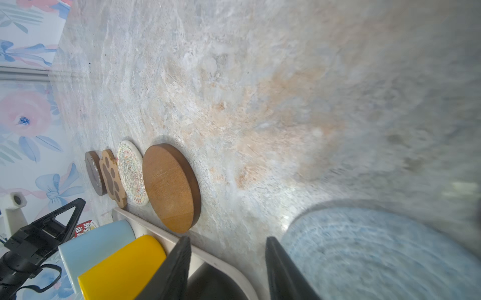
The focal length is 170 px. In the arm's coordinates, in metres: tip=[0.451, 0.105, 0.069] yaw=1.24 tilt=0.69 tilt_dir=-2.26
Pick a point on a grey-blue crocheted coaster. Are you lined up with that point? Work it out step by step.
Grey-blue crocheted coaster: pixel (361, 253)
Spot straight below the gripper: (266, 203)
Gap right in the image: about 0.062 m
Gap up in the image: about -0.005 m
Image right, in the arm's axes = (cos(yaw), sin(yaw)) = (cos(1.24), sin(1.24)) = (0.325, 0.946)
Image up, in the arm's axes = (-sin(yaw), cos(yaw)) = (-0.946, 0.325)
Move = gap right * image right + gap up * image up = 0.062 * (0.325, 0.946) + (-0.005) * (-0.946, 0.325) = (0.025, 0.057) m
Goal = tip + move = (0.451, 0.105) + (0.025, 0.057) = (0.476, 0.162) m
Distance to move = sqrt(0.025^2 + 0.057^2) = 0.062 m
Lined up (within 0.02 m)? 0.062 >= 0.02, so no
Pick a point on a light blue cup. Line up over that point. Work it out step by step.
Light blue cup: pixel (86, 250)
Spot straight below the gripper: (266, 203)
Gap right in the image: about -0.288 m
Gap up in the image: about -0.155 m
Image right, in the arm's axes = (cos(yaw), sin(yaw)) = (cos(1.24), sin(1.24)) = (0.325, 0.946)
Image up, in the arm's axes = (-sin(yaw), cos(yaw)) = (-0.946, 0.325)
Move = gap right * image right + gap up * image up = -0.288 * (0.325, 0.946) + (-0.155) * (-0.946, 0.325) = (0.053, -0.323) m
Goal = tip + move = (0.451, 0.105) + (0.053, -0.323) = (0.504, -0.218) m
Distance to move = sqrt(0.053^2 + (-0.323)^2) = 0.327 m
Lined up before moving (within 0.02 m)? 0.327 >= 0.02, so no
